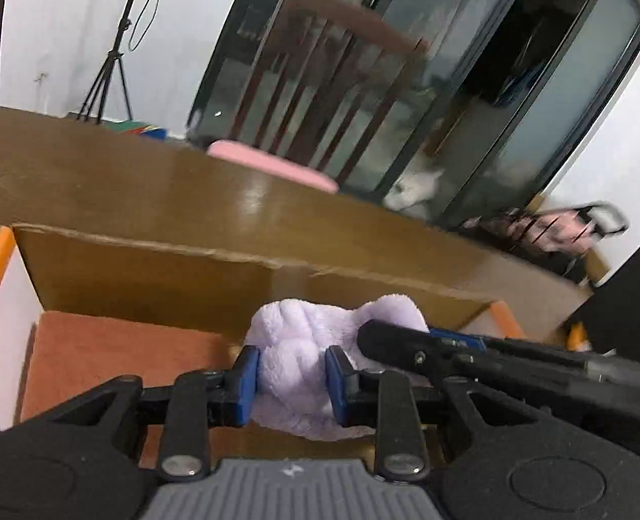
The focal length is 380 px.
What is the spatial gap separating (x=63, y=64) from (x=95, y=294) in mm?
1505

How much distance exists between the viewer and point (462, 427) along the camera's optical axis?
0.241 ft

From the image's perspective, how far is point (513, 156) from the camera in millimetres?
2190

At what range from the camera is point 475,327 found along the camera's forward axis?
0.940ft

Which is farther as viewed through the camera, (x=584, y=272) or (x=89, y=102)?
(x=584, y=272)

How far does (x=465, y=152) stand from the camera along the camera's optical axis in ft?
7.815

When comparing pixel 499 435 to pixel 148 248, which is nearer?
pixel 499 435

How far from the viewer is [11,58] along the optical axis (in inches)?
26.72

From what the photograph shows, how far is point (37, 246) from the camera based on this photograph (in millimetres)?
137

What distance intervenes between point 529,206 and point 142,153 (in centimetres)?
254.6

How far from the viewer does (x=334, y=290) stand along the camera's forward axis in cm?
21.8

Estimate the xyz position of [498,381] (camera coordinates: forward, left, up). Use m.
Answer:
(0.098, -0.053, -0.035)

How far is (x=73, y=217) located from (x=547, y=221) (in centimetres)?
215.1

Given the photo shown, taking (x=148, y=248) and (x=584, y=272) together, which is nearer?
(x=148, y=248)

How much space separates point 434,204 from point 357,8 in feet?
6.178

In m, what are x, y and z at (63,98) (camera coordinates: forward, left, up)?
(1.233, 1.075, 0.697)

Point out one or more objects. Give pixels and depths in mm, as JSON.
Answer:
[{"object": "wooden table", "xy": [42, 177], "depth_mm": 238}, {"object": "open cardboard box", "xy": [144, 274], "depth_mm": 168}, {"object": "fluffy lilac cloth", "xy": [296, 370], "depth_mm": 135}]

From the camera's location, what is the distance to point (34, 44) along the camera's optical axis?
78.3 centimetres
